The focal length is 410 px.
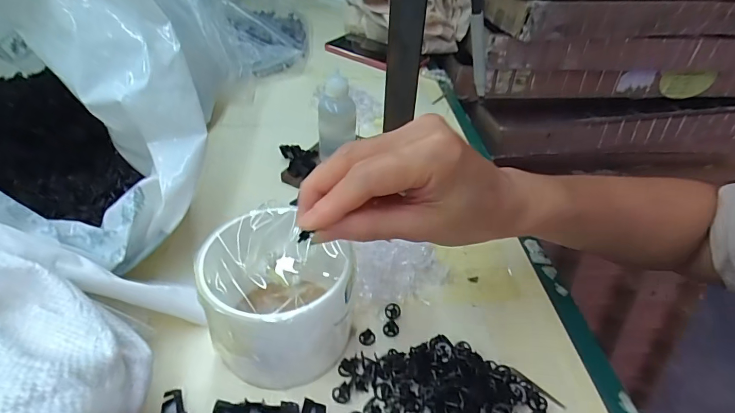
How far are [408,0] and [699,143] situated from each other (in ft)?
2.335

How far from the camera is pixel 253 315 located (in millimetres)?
202

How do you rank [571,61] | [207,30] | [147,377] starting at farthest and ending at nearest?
[571,61] → [207,30] → [147,377]

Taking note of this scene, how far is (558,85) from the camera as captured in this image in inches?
25.37

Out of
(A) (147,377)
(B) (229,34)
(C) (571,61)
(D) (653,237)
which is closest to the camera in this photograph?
(A) (147,377)

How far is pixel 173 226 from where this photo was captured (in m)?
0.277

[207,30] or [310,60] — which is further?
[310,60]

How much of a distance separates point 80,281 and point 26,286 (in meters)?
0.026

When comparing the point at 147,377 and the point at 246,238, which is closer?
the point at 147,377

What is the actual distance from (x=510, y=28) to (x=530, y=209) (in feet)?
1.518

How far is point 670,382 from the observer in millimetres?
1146

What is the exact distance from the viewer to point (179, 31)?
0.454 meters

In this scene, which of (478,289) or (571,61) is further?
(571,61)

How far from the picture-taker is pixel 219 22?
21.05 inches

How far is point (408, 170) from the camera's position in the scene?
191 mm

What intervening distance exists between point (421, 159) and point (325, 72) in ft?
1.491

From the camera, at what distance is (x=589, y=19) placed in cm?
56.2

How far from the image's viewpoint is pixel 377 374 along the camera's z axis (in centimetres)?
25.2

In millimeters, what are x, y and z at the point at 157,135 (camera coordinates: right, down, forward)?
(-139, -47, 271)

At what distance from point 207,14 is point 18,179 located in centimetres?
28.6

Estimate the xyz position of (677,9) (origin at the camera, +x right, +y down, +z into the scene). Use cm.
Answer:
(44.3, -28.2, 58.5)

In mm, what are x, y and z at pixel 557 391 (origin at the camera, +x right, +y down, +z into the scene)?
(118, 115, 253)

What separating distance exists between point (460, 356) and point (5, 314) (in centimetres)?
24.1
